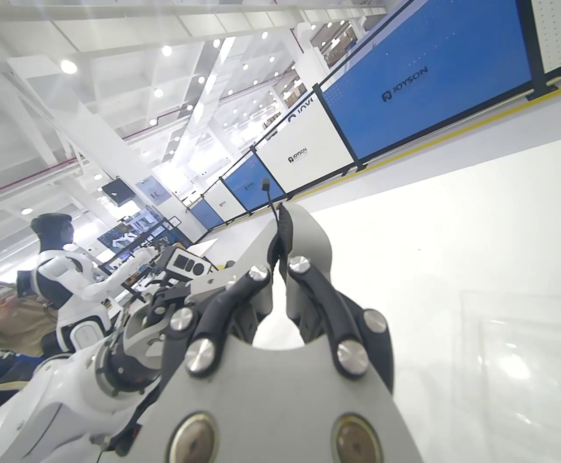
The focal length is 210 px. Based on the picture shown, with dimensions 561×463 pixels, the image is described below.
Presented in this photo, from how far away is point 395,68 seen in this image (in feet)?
5.557

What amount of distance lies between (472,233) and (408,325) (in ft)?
0.515

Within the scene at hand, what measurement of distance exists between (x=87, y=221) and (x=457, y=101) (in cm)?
663.1

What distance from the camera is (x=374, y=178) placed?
1924 mm

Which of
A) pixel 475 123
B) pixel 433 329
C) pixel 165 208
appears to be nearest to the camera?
pixel 433 329

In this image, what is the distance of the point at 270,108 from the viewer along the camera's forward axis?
21.256 ft

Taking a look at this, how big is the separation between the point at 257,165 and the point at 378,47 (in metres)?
1.886

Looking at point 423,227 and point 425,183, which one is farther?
point 425,183

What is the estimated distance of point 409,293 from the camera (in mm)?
261

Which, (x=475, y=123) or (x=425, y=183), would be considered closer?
(x=425, y=183)

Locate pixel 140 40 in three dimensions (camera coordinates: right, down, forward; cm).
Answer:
(-265.2, -343.0, 358.4)

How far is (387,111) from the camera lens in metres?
1.907

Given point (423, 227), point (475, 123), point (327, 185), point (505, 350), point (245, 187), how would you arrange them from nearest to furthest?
1. point (505, 350)
2. point (423, 227)
3. point (475, 123)
4. point (327, 185)
5. point (245, 187)

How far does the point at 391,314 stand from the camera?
25.6cm

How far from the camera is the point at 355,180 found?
2.151 meters

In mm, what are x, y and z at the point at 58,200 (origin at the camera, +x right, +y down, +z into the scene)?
(-5046, -551, 4325)

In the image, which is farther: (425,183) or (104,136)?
(104,136)

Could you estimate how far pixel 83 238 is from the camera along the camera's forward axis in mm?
4339

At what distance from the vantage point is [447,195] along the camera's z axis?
1.160 feet

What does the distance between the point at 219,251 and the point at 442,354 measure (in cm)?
309.9

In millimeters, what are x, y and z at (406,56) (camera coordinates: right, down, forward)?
(1017, -1391, 1620)

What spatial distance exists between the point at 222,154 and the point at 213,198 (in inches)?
119.94

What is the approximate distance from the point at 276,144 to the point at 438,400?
9.178ft
